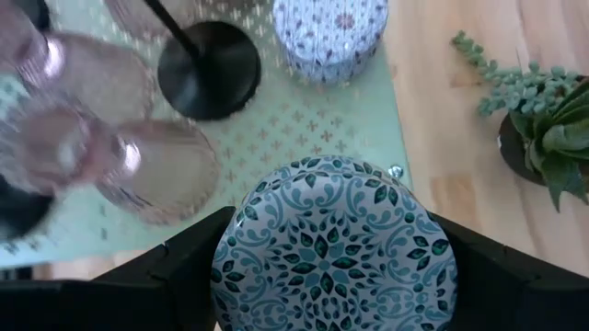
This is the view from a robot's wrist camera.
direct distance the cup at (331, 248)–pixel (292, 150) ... 0.125 metres
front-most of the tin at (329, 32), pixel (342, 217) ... pixel (342, 217)
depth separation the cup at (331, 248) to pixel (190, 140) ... 0.113 metres
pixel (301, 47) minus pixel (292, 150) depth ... -0.032 metres
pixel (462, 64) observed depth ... 0.327 metres
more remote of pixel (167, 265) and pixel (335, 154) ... pixel (335, 154)
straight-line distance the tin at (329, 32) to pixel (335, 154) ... 0.070 metres
